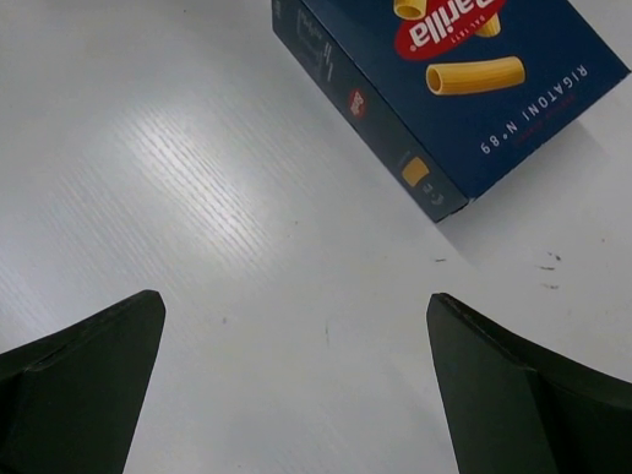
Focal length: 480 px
lens-to-point (277, 298) distance = 338 millimeters.
point (103, 300) depth estimate = 330 millimeters.
point (256, 263) distance to camera = 341 millimeters.
camera-to-point (370, 419) distance = 330 millimeters.
measured distance point (254, 305) to point (229, 65) = 180 millimeters.
point (254, 305) distance to camera = 336 millimeters.
camera range to point (113, 130) = 348 millimeters.
